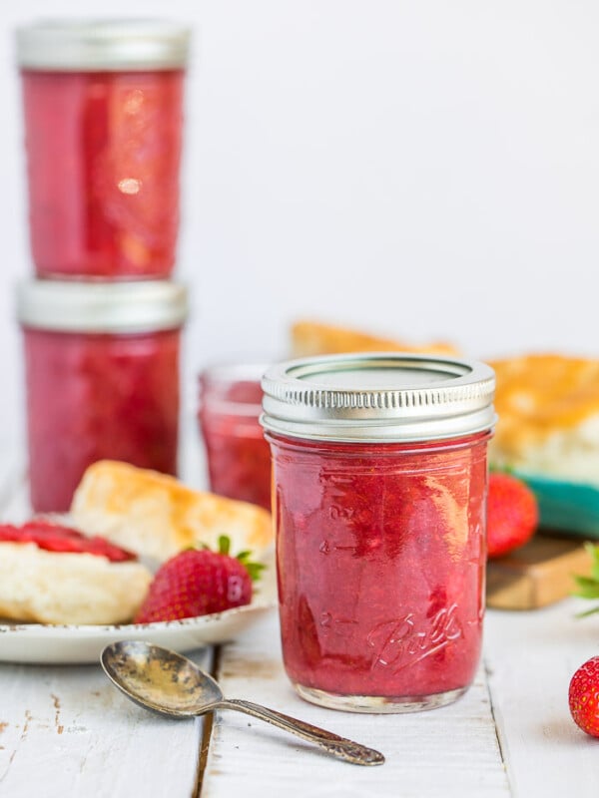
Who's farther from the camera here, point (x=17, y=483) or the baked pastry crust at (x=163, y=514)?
point (x=17, y=483)
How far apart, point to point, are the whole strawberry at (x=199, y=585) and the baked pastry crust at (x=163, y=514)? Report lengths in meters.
Looks like 0.08 meters.
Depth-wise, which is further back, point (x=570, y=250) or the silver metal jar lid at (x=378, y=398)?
Point (x=570, y=250), it's more distant.
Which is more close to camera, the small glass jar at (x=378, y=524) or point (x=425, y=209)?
The small glass jar at (x=378, y=524), it seems.
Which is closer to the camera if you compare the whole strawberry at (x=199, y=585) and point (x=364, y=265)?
That's the whole strawberry at (x=199, y=585).
